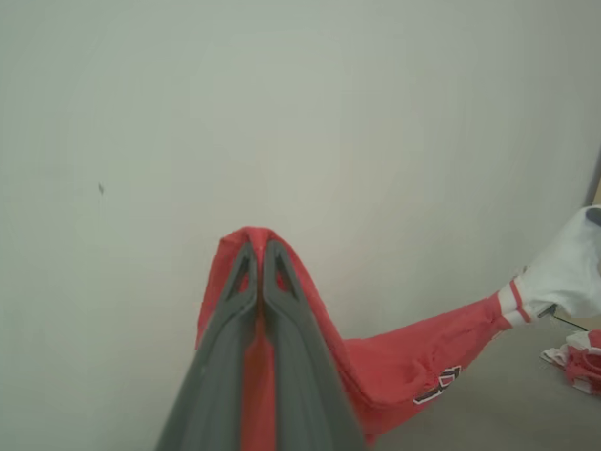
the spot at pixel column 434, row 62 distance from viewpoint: 51.3 centimeters
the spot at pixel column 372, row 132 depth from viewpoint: 47.8 centimeters
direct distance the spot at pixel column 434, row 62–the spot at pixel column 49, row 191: 53.5 centimeters
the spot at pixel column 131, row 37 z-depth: 26.5 centimeters
